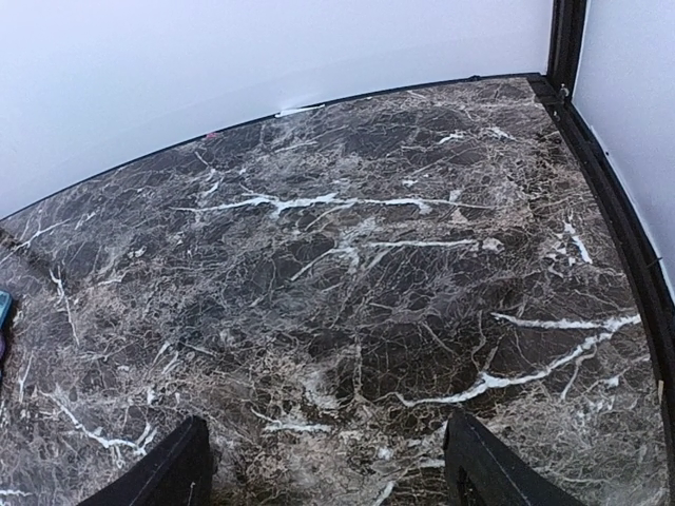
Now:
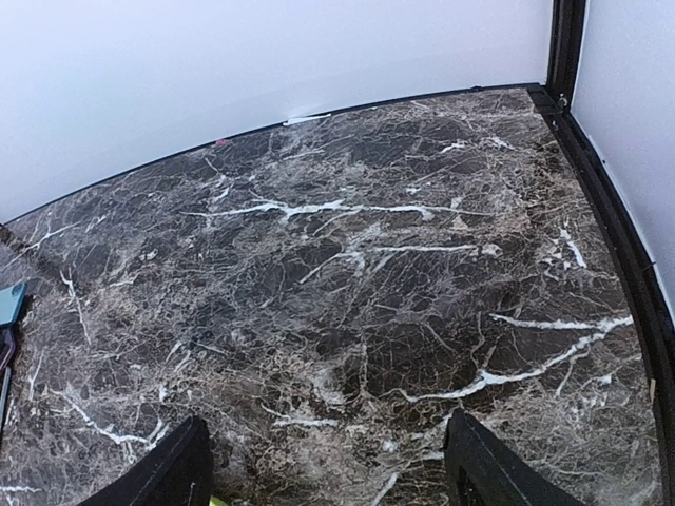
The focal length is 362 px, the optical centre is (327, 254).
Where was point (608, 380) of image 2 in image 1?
[615, 382]
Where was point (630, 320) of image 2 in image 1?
[637, 319]
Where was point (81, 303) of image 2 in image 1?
[70, 302]
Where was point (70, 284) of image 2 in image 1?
[59, 282]
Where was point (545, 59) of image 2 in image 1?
[546, 48]
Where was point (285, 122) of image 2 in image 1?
[277, 114]
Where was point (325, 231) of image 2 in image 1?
[317, 226]
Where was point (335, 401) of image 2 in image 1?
[328, 405]
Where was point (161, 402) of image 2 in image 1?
[149, 405]
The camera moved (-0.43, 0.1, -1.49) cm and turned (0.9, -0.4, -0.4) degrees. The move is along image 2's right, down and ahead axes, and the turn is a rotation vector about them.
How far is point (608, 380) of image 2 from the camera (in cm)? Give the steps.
In image 1: (615, 382)
Lens distortion: too large to triangulate
Depth by eye ≈ 18.8 cm
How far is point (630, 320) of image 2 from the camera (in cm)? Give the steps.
In image 1: (637, 319)
Lens distortion: too large to triangulate
Depth by eye ≈ 20.1 cm
